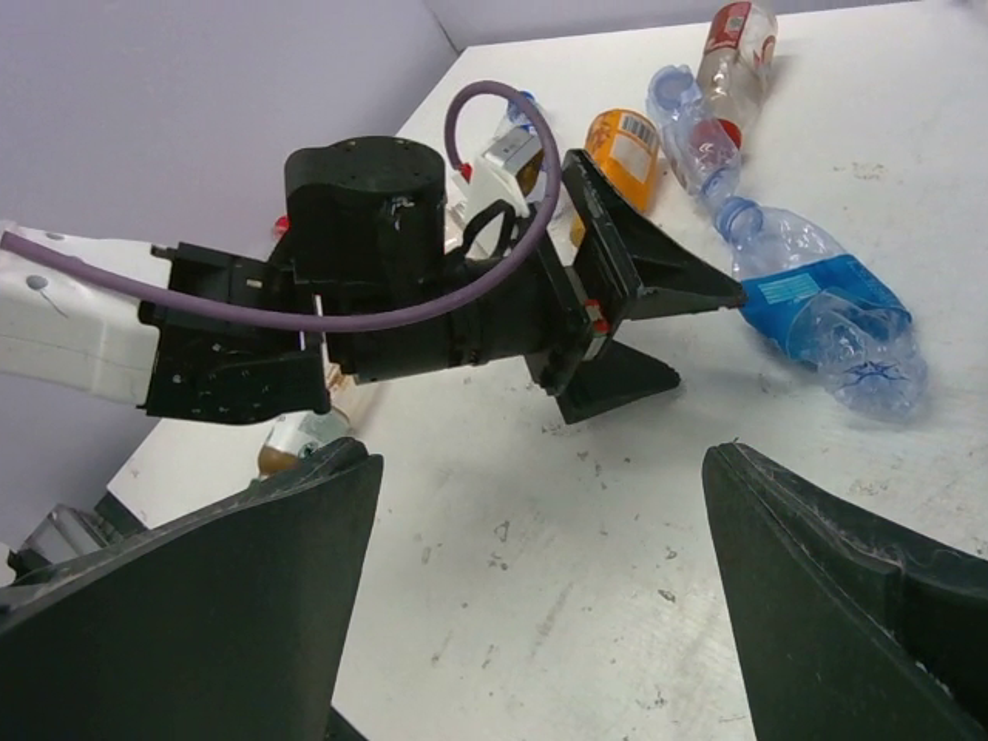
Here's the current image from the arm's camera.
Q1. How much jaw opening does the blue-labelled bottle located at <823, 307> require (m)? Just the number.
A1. 0.074

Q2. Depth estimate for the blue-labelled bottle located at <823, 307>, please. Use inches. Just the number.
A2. 15.1

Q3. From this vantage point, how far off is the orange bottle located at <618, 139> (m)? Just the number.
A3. 0.537

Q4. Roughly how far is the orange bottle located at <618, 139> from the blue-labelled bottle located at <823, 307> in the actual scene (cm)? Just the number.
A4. 23.7

